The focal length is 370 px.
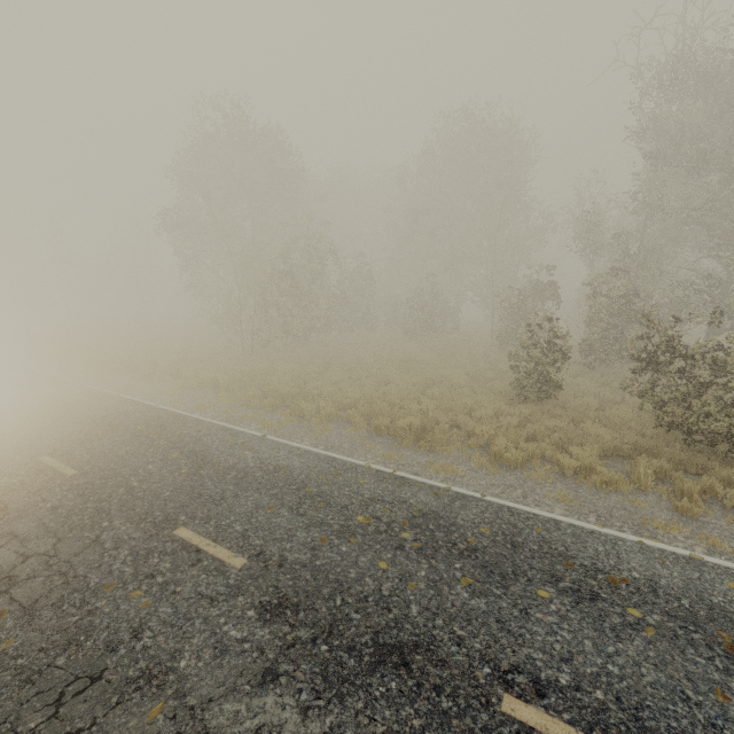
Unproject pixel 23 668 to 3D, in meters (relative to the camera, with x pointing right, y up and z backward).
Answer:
(-3.58, -3.14, -3.82)

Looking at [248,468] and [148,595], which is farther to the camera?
[248,468]

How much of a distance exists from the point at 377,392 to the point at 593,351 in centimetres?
1121

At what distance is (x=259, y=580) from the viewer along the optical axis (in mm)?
4883

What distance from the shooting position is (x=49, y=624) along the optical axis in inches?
169

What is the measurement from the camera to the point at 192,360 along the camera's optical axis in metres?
18.3

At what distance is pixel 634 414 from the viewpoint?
11.3 meters

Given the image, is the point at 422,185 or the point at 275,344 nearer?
the point at 275,344

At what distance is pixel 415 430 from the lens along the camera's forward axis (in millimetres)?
9820

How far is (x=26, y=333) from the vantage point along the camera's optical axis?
2738 cm

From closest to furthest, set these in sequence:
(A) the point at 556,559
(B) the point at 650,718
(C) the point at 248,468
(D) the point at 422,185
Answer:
(B) the point at 650,718 → (A) the point at 556,559 → (C) the point at 248,468 → (D) the point at 422,185

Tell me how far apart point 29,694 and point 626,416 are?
13192 millimetres

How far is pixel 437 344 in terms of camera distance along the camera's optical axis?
24547 mm

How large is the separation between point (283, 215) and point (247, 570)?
2630cm

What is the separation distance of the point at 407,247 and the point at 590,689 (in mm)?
33232

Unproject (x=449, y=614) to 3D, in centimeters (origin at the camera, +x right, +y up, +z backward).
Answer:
(99, -297, -441)

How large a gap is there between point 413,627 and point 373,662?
61 cm

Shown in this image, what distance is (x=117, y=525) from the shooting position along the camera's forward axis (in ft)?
19.6

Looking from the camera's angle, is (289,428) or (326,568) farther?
(289,428)

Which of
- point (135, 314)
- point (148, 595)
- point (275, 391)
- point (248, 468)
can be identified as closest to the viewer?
point (148, 595)

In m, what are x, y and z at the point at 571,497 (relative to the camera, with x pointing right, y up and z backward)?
(4.09, -2.60, -7.32)

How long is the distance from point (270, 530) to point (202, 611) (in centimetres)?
156

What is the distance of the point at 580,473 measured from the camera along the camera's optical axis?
26.9 feet
